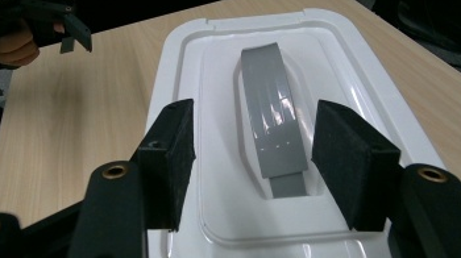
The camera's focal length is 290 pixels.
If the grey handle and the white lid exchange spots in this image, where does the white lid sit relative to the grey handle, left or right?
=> right
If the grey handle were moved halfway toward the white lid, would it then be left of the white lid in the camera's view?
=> no
